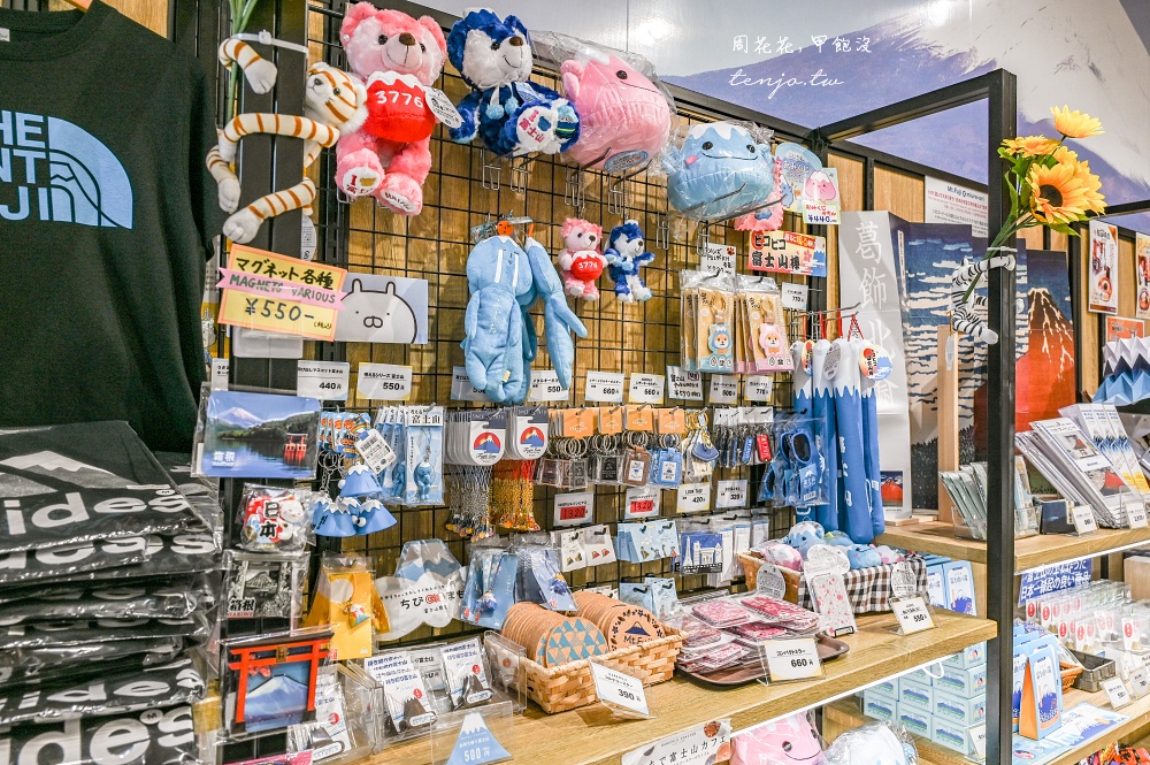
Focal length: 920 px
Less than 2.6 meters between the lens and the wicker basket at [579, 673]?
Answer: yes
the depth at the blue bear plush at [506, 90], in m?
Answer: 1.454 meters
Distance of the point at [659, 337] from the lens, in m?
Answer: 1.823 meters
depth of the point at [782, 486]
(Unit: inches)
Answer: 75.1 inches
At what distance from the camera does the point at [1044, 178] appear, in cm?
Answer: 170.6 centimeters
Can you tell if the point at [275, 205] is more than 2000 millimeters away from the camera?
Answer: no
